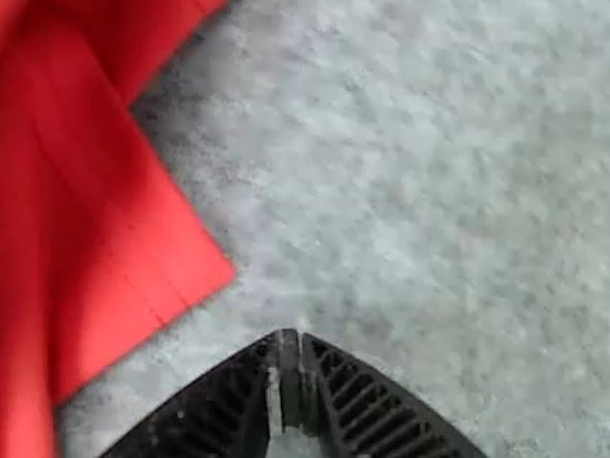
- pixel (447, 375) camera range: 14.9 centimetres
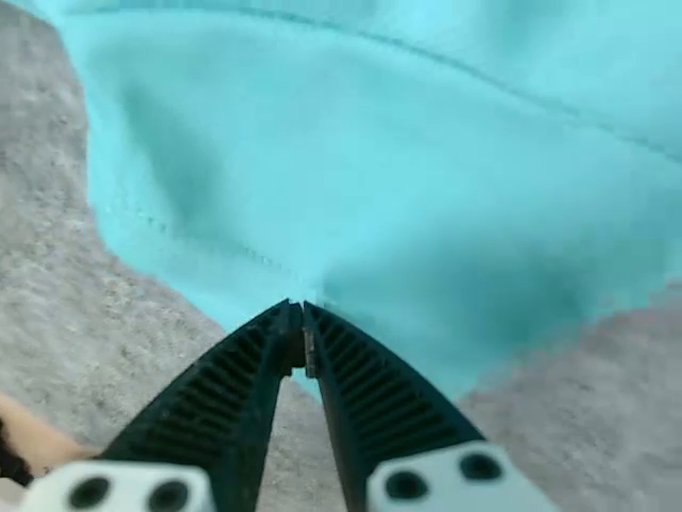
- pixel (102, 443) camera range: 17.5 centimetres
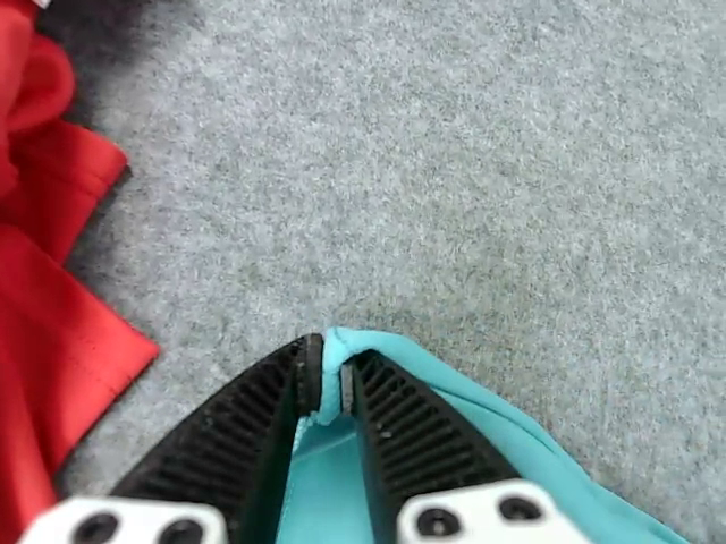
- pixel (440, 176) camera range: 20.9 centimetres
